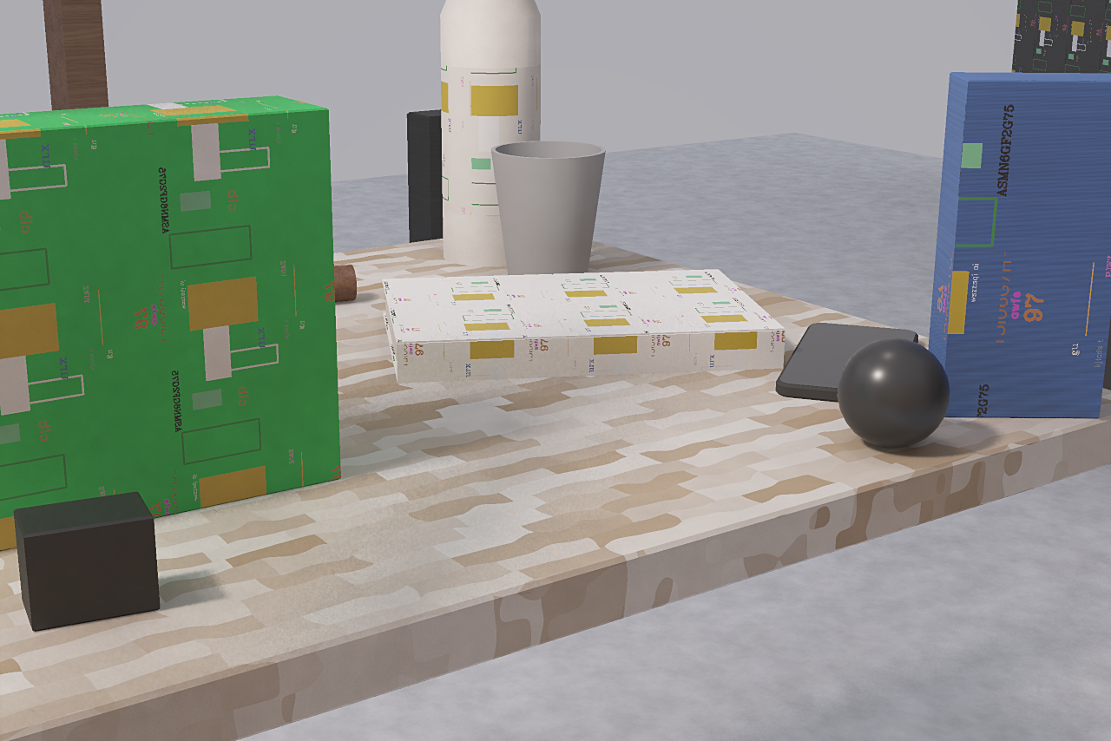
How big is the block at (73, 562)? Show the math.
Real size ≈ 5.1 cm
Opposite edges: (19, 571), (155, 551)
Size in pixels = √((155 − 19)² + (571 − 551)²) = 137 px
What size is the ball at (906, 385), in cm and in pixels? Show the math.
Real size ≈ 5.5 cm
Opposite edges: (843, 417), (943, 368)
Size in pixels = √((943 − 843)² + (417 − 368)²) = 111 px
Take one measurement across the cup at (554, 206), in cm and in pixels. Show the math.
Real size ≈ 7.1 cm
Opposite edges: (499, 208), (597, 205)
Size in pixels = √((597 − 499)² + (208 − 205)²) = 98 px
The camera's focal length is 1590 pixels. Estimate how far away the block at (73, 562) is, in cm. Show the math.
Distance from the camera = focal length × real size / size in pixels = 1590 × 5.1 / 137 = 59.2 cm
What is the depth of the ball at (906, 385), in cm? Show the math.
Distance from the camera = focal length × real size / size in pixels = 1590 × 5.5 / 111 = 78.8 cm
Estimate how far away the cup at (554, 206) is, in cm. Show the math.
Distance from the camera = focal length × real size / size in pixels = 1590 × 7.1 / 98 = 115.2 cm
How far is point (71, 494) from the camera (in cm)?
69.6
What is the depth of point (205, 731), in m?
0.581
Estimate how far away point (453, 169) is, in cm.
120.5
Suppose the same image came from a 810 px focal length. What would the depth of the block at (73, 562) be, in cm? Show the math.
Distance from the camera = focal length × real size / size in pixels = 810 × 5.1 / 137 = 30.2 cm
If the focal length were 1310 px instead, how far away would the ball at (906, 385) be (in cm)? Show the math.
Distance from the camera = focal length × real size / size in pixels = 1310 × 5.5 / 111 = 64.9 cm
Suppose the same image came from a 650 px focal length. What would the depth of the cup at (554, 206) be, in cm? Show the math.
Distance from the camera = focal length × real size / size in pixels = 650 × 7.1 / 98 = 47.1 cm
